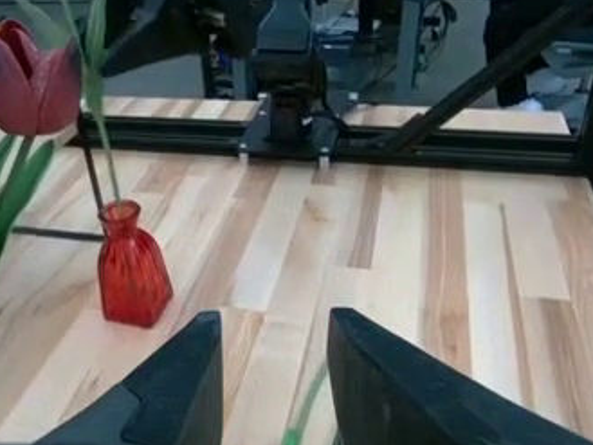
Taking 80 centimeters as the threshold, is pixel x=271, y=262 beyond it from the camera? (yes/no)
No

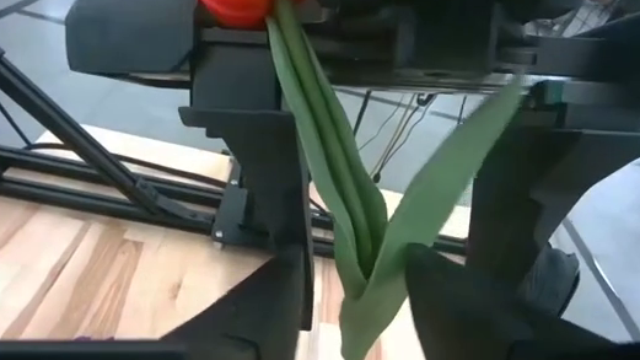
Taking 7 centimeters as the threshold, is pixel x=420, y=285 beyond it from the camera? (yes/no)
Yes

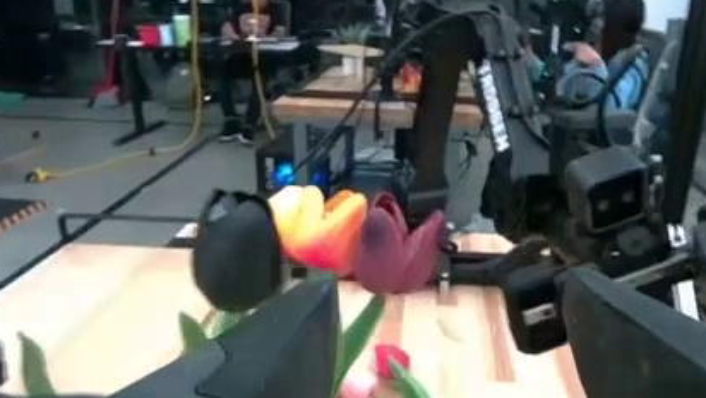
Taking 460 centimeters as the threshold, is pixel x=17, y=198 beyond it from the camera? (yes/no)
No

